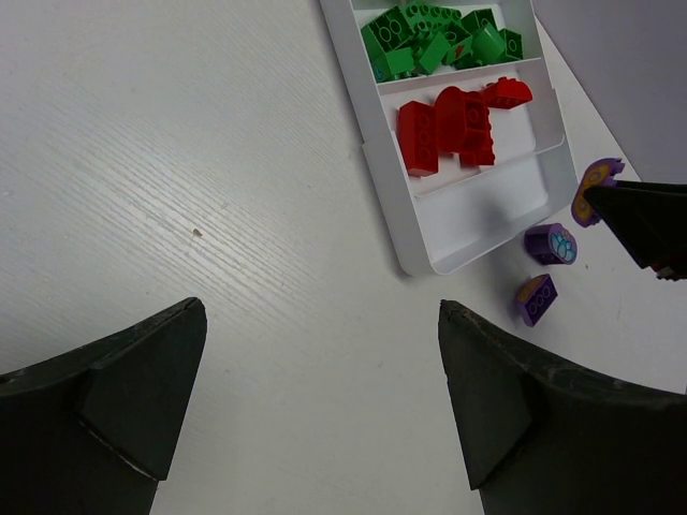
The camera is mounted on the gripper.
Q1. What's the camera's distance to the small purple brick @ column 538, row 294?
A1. 483 millimetres

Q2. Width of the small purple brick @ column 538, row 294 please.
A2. 40 millimetres

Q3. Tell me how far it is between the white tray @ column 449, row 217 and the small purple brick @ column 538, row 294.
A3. 149 millimetres

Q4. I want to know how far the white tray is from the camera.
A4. 439 millimetres

